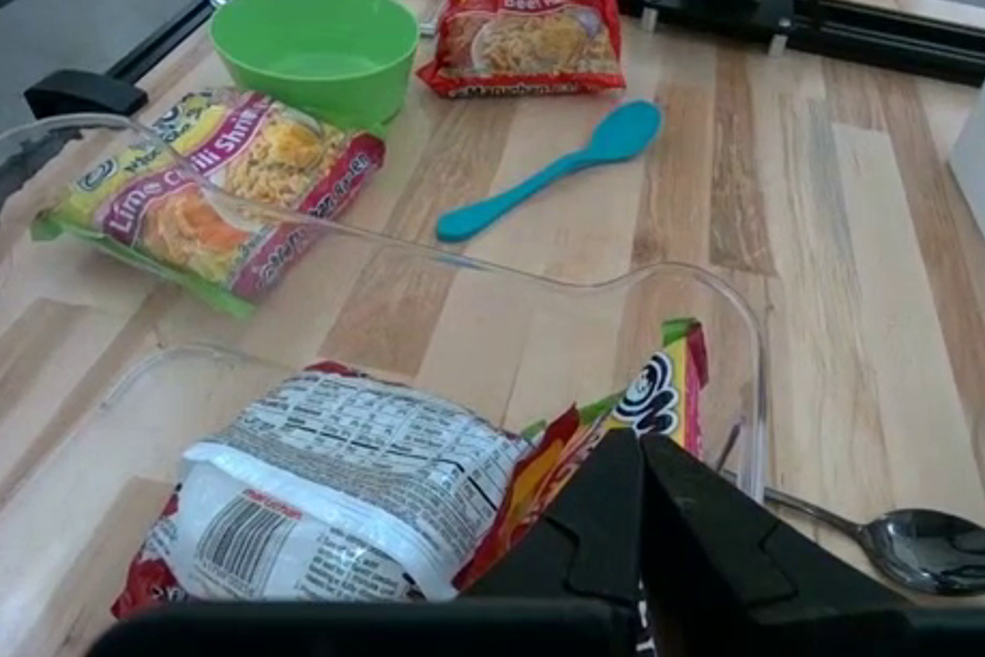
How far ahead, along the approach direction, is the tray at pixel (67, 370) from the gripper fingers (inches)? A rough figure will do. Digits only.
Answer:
7
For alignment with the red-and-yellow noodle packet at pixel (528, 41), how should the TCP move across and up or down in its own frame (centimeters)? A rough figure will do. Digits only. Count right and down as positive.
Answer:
-4, -8
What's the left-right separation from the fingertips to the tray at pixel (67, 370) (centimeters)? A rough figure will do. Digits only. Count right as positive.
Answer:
-23
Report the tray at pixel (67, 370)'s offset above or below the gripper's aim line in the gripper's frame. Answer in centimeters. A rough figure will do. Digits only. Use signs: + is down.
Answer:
6
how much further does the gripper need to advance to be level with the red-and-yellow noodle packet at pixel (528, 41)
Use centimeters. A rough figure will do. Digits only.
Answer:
40
